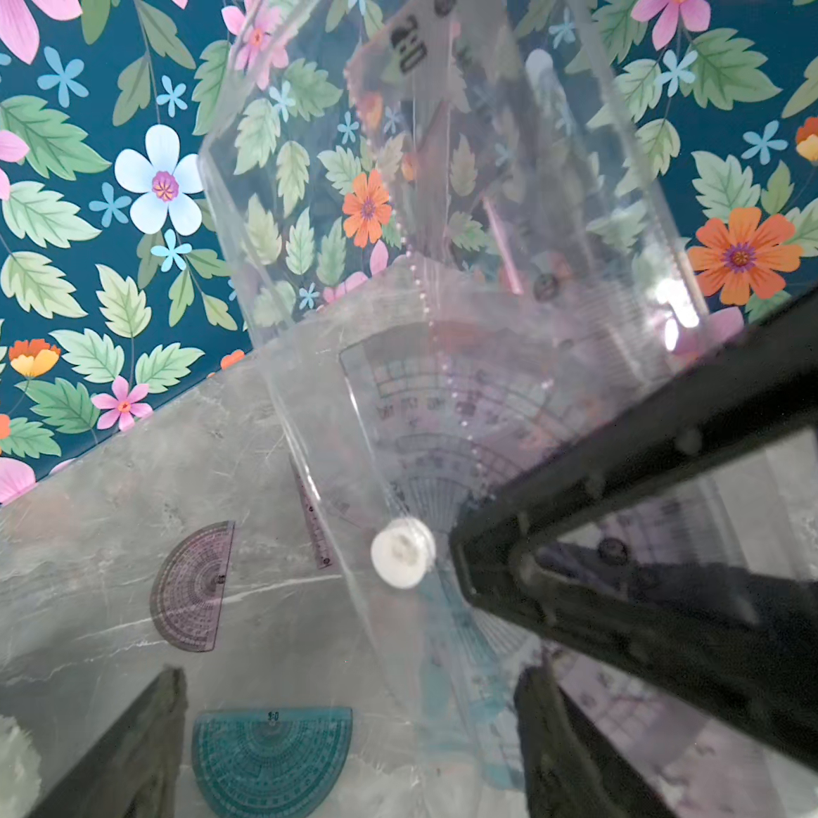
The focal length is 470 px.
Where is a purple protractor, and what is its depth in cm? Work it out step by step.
Position in the image: (183, 599)
Opposite edges: (177, 647), (198, 530)
Apparent span = √((198 − 177)² + (647 − 530)²) = 119 px
True span ≈ 8.7 cm
Distance from the camera = focal length × true span / apparent span = 470 × 8.7 / 119 = 34.4 cm
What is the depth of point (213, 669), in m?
0.32
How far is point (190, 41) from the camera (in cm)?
41.0
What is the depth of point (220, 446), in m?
0.46
